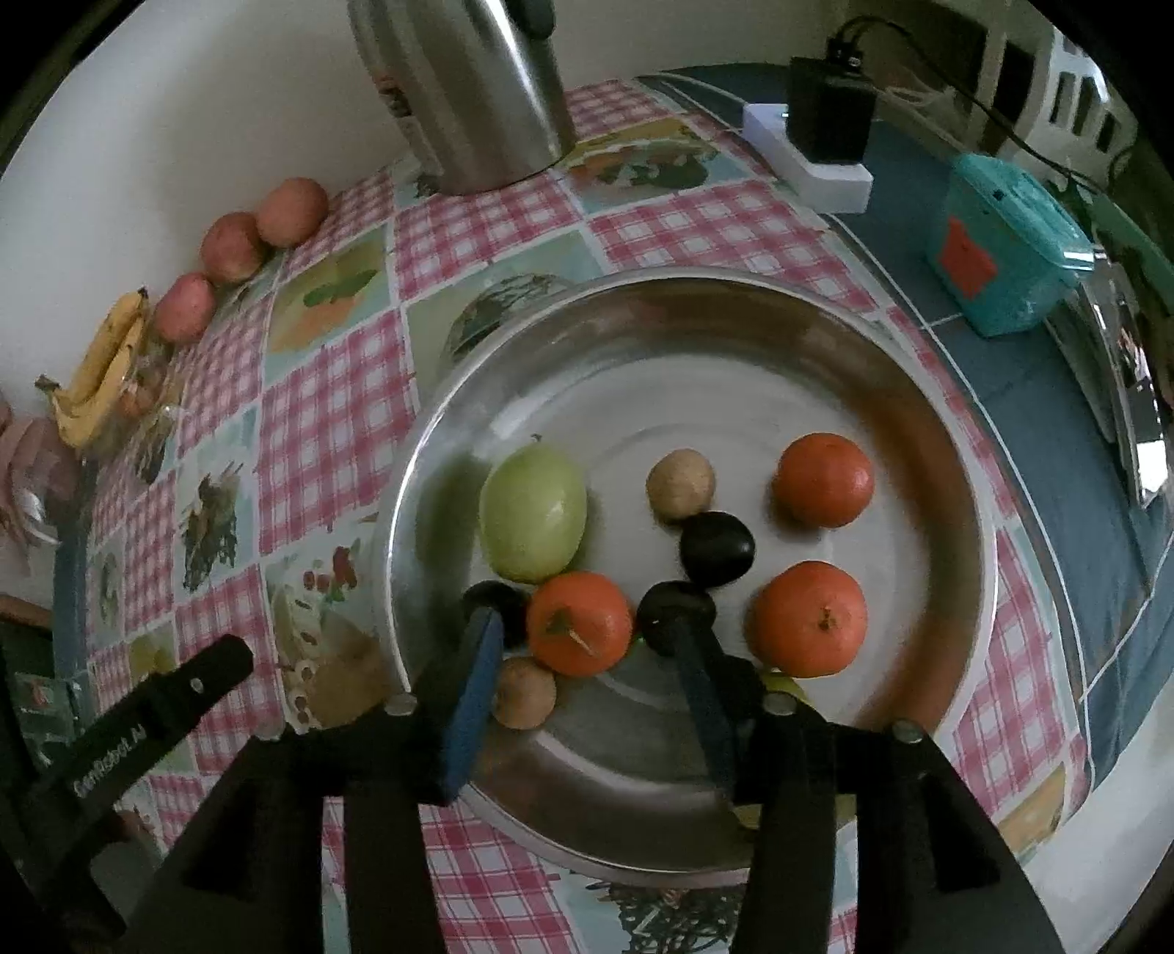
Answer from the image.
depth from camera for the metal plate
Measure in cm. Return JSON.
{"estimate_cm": 19.2}
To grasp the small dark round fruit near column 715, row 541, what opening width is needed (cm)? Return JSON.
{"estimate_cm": 2.6}
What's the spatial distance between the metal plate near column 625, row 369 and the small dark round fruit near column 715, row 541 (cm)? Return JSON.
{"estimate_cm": 8.8}
